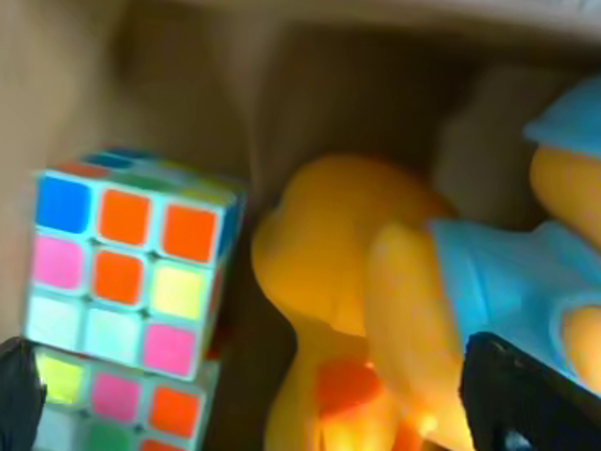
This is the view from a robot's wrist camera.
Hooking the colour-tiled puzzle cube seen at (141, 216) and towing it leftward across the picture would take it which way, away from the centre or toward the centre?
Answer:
Away from the centre
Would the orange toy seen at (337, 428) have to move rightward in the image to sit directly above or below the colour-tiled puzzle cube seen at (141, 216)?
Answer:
No
